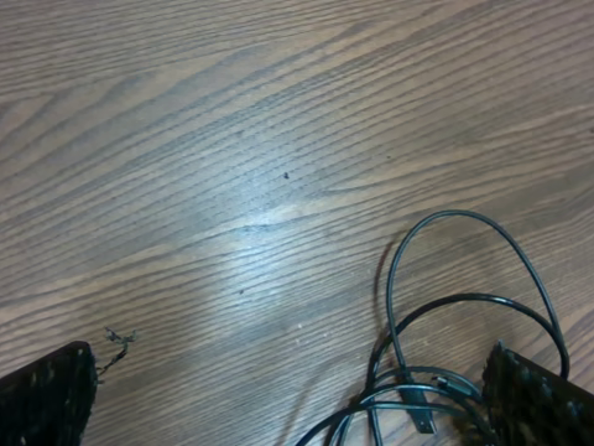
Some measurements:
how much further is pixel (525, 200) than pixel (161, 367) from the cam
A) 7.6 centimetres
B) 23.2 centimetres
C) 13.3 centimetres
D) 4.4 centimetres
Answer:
A
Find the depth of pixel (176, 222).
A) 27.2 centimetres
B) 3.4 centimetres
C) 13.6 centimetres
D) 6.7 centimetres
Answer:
A
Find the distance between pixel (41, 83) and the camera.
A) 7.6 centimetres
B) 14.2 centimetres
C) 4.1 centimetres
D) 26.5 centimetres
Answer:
D
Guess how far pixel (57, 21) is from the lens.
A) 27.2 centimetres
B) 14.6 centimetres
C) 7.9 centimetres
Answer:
A
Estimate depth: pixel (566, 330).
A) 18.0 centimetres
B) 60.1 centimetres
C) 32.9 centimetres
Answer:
C
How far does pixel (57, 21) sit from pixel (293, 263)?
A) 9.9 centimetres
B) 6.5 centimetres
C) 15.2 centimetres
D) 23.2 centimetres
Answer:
D
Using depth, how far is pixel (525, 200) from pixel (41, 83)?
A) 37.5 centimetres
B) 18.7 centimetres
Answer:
A
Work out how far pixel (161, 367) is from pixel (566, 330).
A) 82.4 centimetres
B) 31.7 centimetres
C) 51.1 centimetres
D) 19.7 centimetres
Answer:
B
